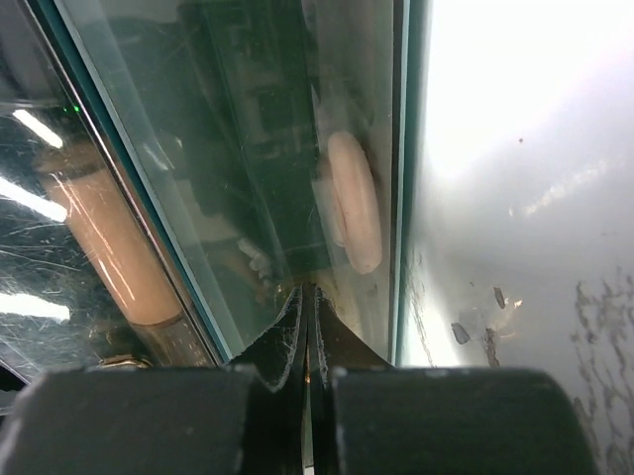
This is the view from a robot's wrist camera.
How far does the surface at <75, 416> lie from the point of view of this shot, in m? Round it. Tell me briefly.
The depth of the surface at <75, 416> is 0.03 meters.
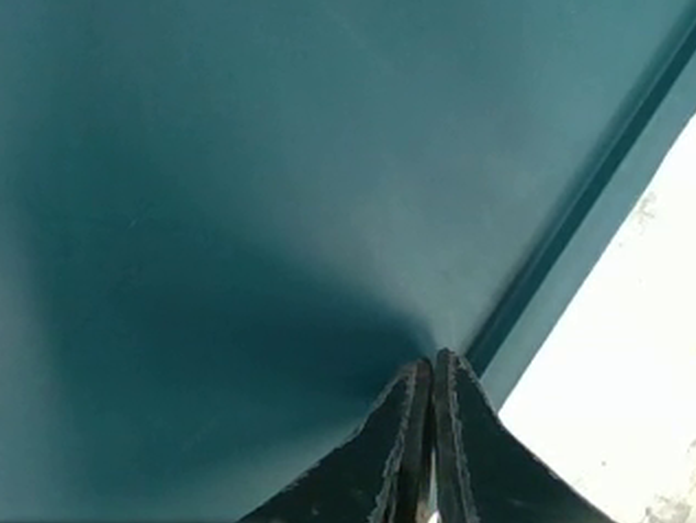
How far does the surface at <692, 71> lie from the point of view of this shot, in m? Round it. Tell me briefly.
The depth of the surface at <692, 71> is 0.15 meters.
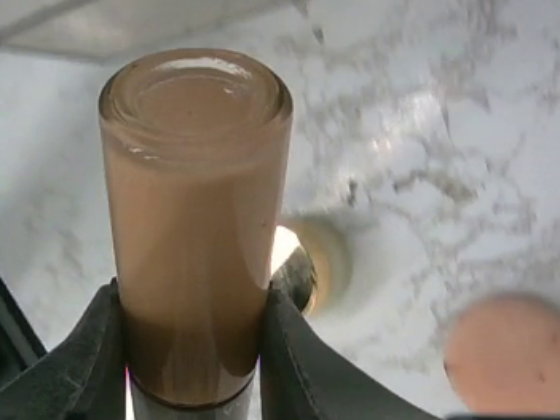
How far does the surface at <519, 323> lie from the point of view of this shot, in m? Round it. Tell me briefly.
The depth of the surface at <519, 323> is 0.30 meters.
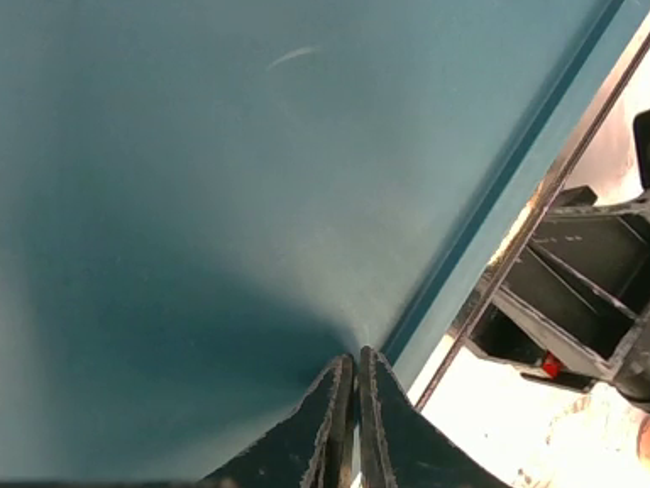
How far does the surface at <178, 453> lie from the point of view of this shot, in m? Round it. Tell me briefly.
The depth of the surface at <178, 453> is 0.14 meters.
